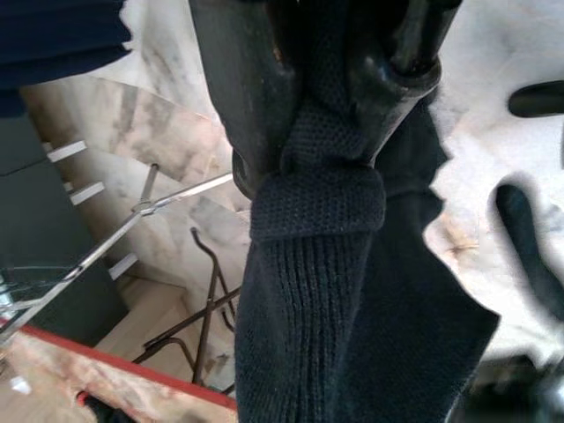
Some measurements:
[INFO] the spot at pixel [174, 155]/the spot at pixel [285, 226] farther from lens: the spot at pixel [174, 155]
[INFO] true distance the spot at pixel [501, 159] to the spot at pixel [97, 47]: 96 centimetres
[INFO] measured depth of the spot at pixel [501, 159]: 79 centimetres
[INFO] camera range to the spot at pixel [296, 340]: 6 centimetres
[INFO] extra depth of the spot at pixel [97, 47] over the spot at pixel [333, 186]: 73 centimetres
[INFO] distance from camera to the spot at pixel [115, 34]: 81 centimetres
